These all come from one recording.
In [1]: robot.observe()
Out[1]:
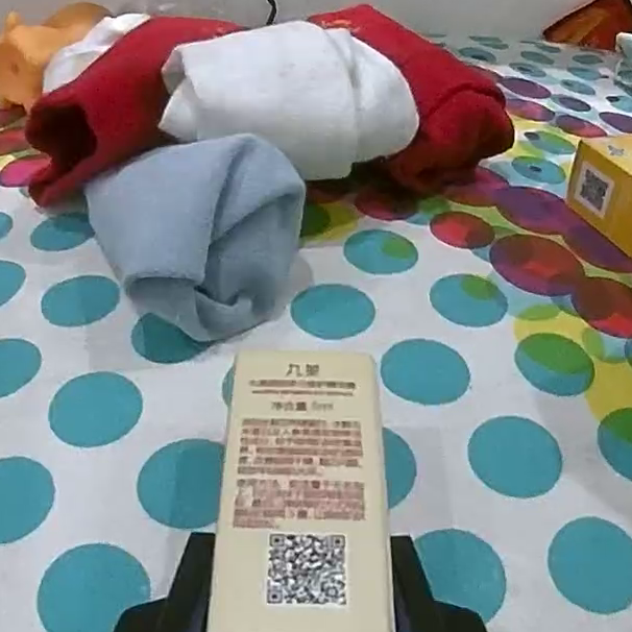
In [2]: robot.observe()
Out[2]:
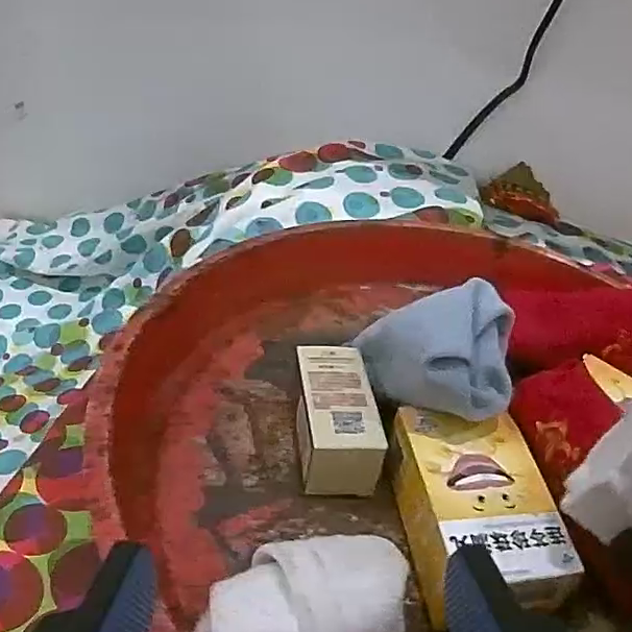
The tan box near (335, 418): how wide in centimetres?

3.3 centimeters

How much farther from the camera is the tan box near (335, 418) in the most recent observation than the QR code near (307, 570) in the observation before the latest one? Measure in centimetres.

14.8 centimeters

